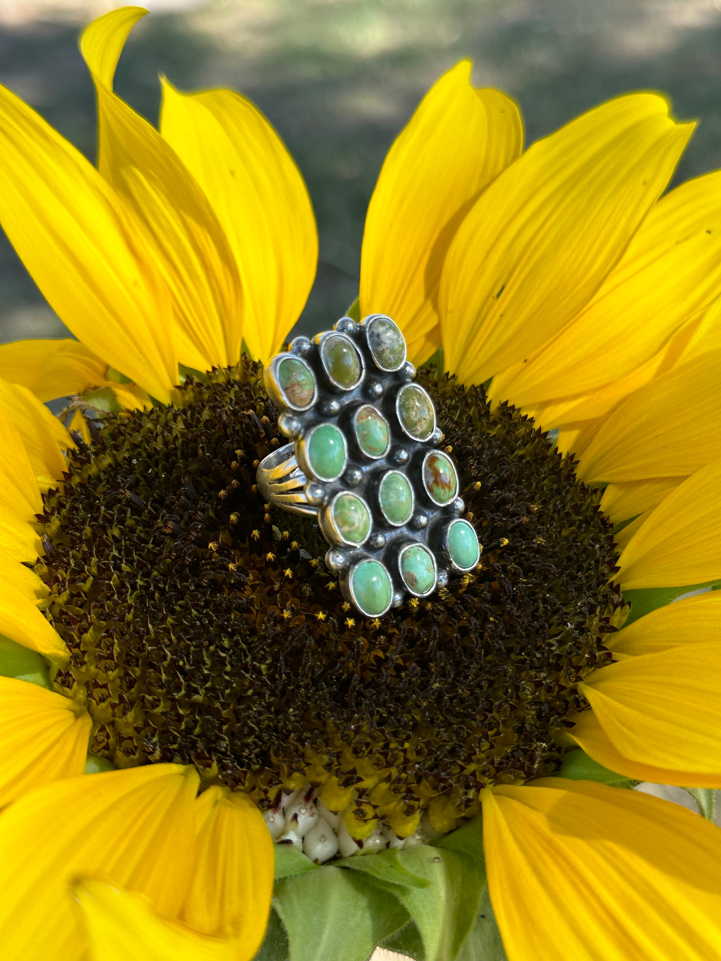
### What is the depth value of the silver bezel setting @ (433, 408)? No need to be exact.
0.21 metres

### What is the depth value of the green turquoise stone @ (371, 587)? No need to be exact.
0.19 metres

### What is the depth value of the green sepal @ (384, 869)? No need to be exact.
0.18 metres

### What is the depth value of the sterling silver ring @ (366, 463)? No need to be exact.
0.20 metres

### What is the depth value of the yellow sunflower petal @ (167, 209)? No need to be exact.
0.23 metres

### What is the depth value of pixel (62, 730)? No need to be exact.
0.19 metres

